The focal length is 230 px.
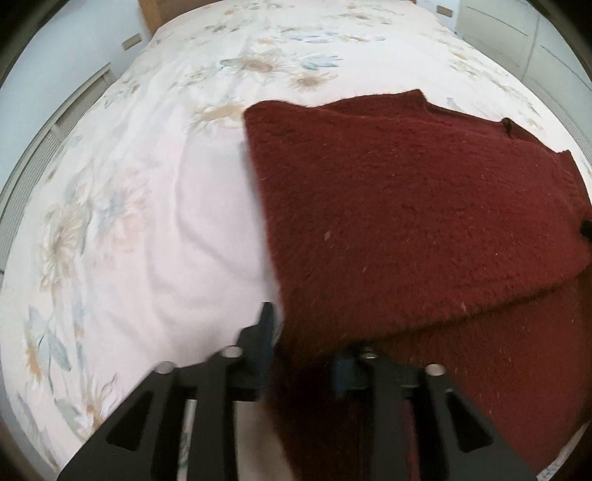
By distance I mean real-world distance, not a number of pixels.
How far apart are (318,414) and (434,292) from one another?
9.0 centimetres

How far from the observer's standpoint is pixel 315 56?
0.27 meters

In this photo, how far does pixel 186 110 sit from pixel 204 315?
0.815 ft

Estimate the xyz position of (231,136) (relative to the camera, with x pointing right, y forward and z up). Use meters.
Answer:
(-0.060, 0.185, 0.103)

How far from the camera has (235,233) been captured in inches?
5.68

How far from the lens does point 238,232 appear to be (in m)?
0.14

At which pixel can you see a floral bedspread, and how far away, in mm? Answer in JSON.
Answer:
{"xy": [147, 222], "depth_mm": 152}

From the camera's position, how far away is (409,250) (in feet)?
0.38

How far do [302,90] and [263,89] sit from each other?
4.8cm

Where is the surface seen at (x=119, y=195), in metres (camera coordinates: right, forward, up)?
(-0.175, 0.170, 0.053)

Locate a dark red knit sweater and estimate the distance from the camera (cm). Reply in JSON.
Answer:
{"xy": [406, 222], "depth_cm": 12.3}

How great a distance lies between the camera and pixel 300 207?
0.13 metres

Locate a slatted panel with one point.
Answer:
(36,155)

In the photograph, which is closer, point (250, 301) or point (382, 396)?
point (382, 396)

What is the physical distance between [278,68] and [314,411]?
38.2 cm

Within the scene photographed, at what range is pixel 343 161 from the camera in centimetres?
13.7

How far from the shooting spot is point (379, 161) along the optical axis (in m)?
0.14

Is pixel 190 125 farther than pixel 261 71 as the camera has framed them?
No

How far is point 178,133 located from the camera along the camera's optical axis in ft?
0.65

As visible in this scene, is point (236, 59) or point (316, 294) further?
point (236, 59)
